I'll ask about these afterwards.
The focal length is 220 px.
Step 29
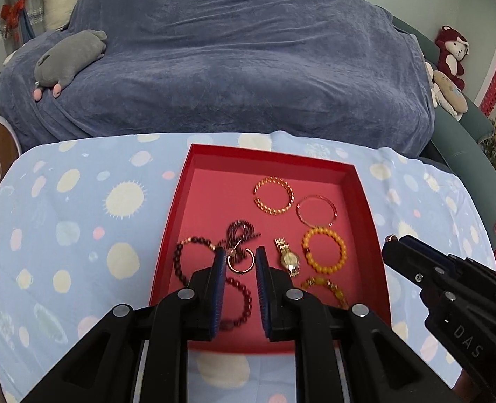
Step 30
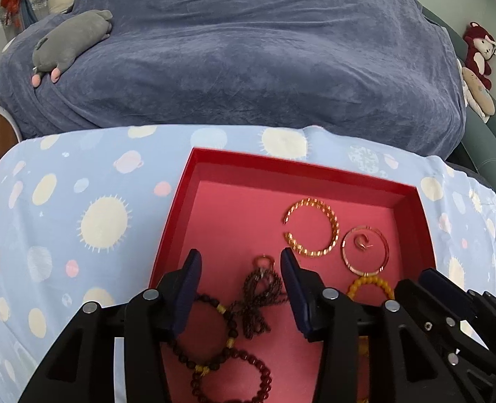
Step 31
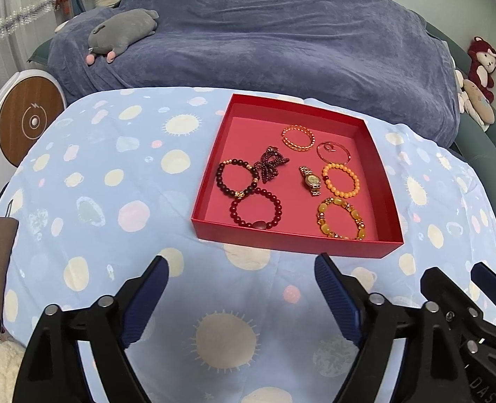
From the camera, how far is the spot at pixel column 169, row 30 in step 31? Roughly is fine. Somewhere near 35 inches.
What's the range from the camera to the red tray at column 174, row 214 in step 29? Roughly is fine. The red tray at column 174, row 214 in step 29 sits about 9 inches away.
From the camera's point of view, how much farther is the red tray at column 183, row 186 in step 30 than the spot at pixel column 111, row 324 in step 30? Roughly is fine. Estimated 4 inches.
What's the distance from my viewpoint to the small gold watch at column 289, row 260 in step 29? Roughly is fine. Approximately 9 inches.
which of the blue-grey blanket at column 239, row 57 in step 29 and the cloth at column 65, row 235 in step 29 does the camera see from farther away The more distant is the blue-grey blanket.
